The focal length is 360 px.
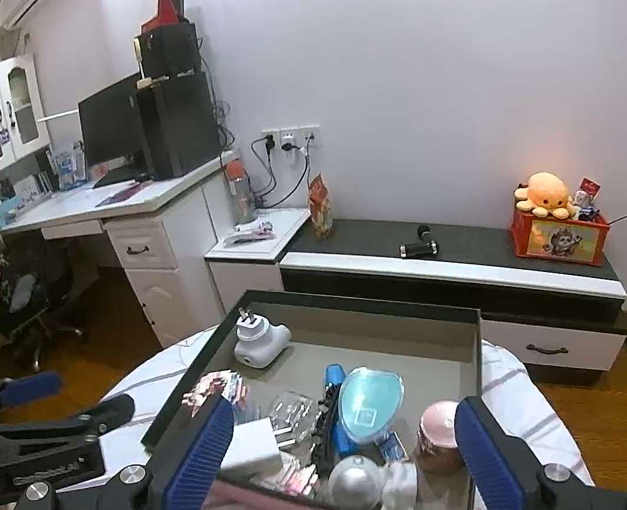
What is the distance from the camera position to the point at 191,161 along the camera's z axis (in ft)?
4.162

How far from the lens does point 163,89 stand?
42.94 inches

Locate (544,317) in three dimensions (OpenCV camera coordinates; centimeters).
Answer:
(71.9, 17.3, 95.8)

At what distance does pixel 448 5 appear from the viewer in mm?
939

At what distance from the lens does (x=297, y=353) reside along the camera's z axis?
0.408 meters

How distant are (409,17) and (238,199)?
0.946 metres

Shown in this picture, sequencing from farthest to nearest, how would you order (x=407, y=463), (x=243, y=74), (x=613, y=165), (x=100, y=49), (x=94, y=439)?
(x=100, y=49), (x=243, y=74), (x=613, y=165), (x=407, y=463), (x=94, y=439)

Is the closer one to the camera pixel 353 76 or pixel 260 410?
pixel 260 410

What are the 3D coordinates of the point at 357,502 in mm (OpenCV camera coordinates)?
(30, 178, 218)

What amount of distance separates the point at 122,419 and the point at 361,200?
130.9 centimetres

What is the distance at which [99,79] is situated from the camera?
4.967ft

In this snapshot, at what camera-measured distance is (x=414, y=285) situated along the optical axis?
1090 millimetres

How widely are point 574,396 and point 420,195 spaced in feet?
3.096

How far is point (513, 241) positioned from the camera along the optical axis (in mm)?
1163

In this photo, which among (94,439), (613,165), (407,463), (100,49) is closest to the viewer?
(94,439)

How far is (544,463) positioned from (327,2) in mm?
1375

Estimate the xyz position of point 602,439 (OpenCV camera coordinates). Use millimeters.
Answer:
(936, 561, 781)

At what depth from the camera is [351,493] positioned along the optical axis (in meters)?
0.220

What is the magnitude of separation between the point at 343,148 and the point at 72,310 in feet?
6.384

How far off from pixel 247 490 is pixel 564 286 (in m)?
1.062

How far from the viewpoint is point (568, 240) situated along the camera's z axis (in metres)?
0.974

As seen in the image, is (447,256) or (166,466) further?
(447,256)
